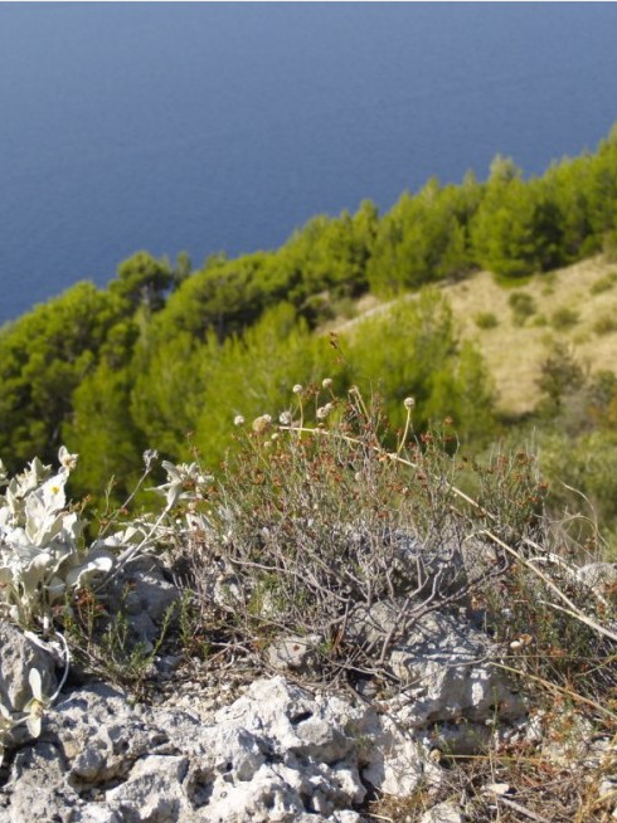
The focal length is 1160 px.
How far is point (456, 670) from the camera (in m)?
2.828
